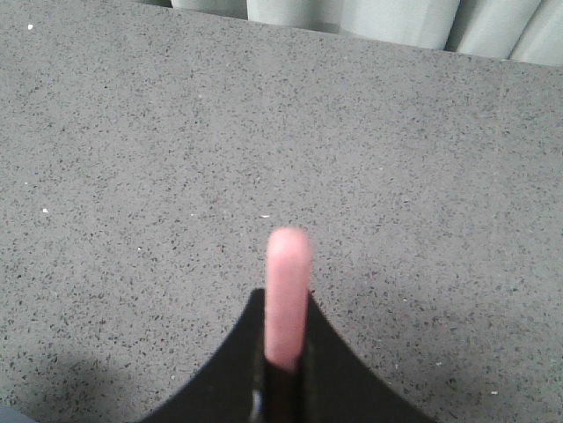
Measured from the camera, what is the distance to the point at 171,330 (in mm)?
273

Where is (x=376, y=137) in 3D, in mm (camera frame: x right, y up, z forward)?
(77, 51, 342)

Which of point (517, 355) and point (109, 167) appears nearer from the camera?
point (517, 355)

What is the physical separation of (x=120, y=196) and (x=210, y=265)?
0.090 metres

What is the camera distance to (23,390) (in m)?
0.258

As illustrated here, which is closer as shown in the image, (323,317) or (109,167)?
(323,317)

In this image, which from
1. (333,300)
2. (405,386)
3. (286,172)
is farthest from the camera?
(286,172)

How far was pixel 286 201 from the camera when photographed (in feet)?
1.038

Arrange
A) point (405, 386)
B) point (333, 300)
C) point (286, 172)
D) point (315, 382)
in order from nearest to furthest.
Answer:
1. point (315, 382)
2. point (405, 386)
3. point (333, 300)
4. point (286, 172)

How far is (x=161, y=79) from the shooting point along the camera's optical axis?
0.383 m

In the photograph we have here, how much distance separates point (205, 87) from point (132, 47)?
90 millimetres

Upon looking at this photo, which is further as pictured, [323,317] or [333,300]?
[333,300]

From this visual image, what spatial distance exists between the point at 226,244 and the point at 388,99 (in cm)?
18.2

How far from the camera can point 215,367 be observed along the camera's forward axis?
0.076 m

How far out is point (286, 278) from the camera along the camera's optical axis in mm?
75

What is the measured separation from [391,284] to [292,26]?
26.9cm

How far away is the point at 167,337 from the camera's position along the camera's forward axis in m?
0.271

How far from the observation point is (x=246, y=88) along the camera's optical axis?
0.373 meters

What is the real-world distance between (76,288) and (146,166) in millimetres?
102

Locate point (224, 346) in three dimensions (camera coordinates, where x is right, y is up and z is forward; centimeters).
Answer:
(-1.0, -2.8, 8.4)

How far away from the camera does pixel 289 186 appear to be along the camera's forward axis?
12.70 inches

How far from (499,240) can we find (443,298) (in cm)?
5.9

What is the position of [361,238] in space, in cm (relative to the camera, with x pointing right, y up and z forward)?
(5.7, -2.6, 30.0)
